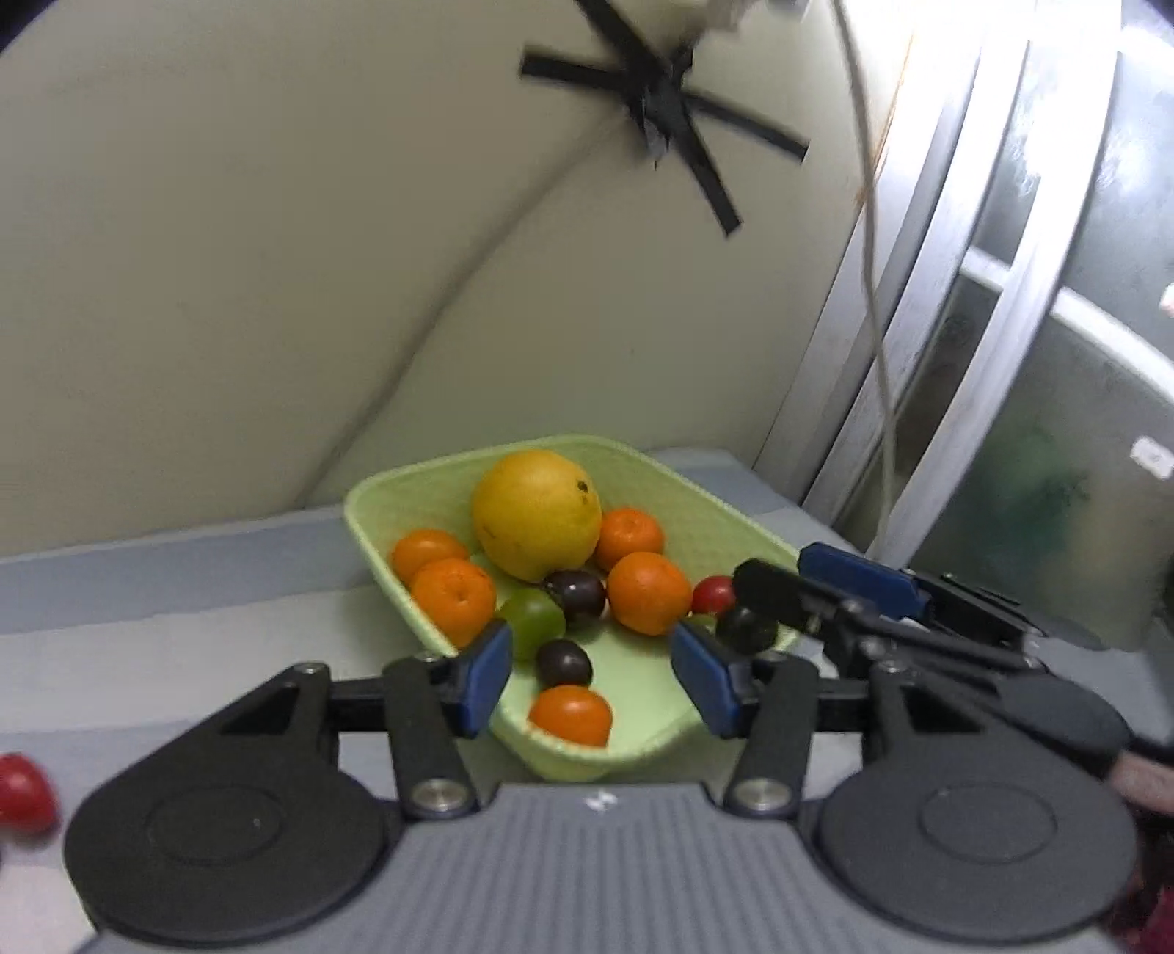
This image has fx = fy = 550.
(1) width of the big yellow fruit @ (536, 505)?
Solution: It's about 0.059 m across.
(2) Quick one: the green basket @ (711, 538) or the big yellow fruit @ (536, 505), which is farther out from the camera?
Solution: The green basket is more distant.
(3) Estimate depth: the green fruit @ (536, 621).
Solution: I'd say 0.219 m.
